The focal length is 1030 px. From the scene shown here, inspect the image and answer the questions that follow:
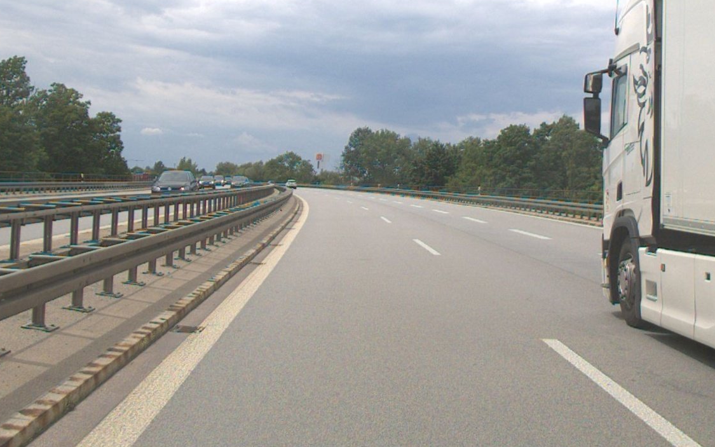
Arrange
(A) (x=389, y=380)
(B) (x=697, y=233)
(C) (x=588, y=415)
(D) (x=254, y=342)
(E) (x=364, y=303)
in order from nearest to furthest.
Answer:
1. (C) (x=588, y=415)
2. (A) (x=389, y=380)
3. (B) (x=697, y=233)
4. (D) (x=254, y=342)
5. (E) (x=364, y=303)

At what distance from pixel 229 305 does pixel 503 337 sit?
3907 millimetres

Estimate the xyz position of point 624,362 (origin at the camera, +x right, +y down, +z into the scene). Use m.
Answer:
(2.28, 1.13, 8.80)

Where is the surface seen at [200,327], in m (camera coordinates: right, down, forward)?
(-1.66, 1.05, 10.94)

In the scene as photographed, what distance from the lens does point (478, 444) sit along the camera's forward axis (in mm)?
6058

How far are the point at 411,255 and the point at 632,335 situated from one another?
11.0 metres

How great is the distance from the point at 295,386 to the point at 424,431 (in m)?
1.70

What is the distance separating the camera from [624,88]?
10849 mm

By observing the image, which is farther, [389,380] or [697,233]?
[697,233]

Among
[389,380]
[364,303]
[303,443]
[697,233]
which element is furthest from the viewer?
[364,303]

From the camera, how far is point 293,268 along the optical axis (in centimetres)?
1822

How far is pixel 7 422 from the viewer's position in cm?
606

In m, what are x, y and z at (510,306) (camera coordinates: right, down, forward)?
(1.89, 0.98, 12.73)

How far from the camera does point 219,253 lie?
19426mm

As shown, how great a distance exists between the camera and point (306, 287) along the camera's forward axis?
14.8m

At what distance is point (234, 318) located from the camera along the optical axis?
1157 cm

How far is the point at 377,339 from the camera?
10058 mm

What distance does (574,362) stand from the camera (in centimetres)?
882

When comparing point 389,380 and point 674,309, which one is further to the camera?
point 674,309

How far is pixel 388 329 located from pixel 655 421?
4375mm

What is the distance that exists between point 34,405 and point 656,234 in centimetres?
653

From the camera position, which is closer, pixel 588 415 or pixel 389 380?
pixel 588 415

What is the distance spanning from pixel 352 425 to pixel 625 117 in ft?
18.2
